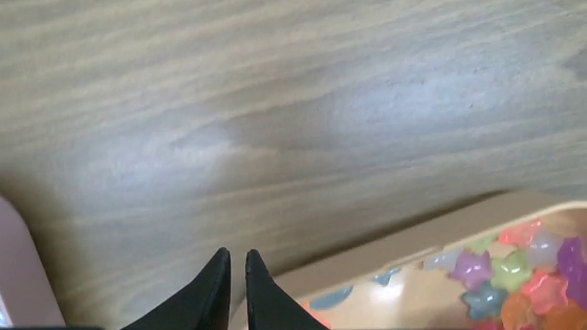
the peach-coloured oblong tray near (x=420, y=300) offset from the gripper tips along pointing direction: 1.5 cm.
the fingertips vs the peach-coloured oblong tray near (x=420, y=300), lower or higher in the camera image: Higher.
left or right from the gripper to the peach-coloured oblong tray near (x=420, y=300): Right.
